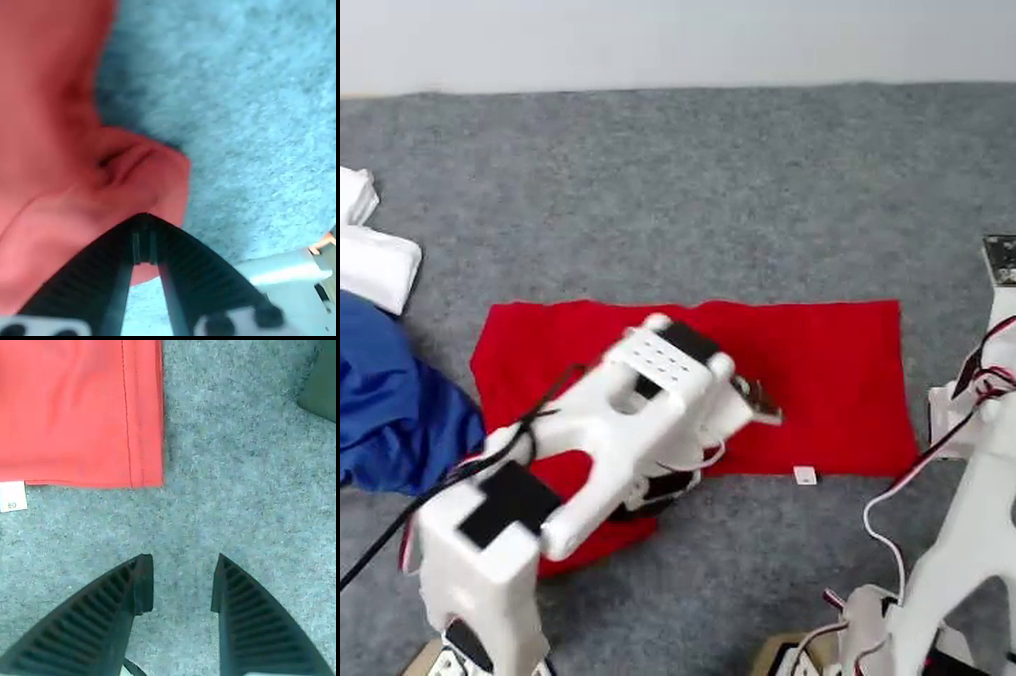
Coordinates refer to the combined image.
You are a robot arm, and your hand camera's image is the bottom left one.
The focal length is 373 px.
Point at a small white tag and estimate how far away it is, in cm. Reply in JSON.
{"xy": [11, 494], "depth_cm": 21.9}
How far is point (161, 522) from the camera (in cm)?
22.7
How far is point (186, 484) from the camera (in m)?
0.22
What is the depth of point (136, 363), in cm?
20.2
